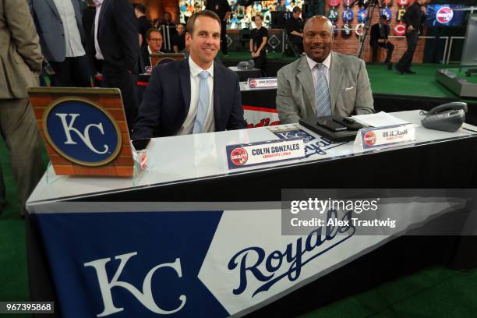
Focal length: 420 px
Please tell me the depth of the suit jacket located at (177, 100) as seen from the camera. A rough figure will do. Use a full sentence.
From the lens, the suit jacket located at (177, 100) is about 2.1 m away.
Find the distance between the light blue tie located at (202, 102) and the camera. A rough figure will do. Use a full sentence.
From the look of it, the light blue tie located at (202, 102) is 2.1 m from the camera.
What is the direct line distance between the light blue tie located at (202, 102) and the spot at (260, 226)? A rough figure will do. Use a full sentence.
Taking depth into account, the light blue tie located at (202, 102) and the spot at (260, 226) are 0.8 m apart.
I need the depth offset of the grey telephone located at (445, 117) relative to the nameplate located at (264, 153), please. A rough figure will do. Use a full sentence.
In this image, the grey telephone located at (445, 117) is behind the nameplate located at (264, 153) by roughly 0.3 m.
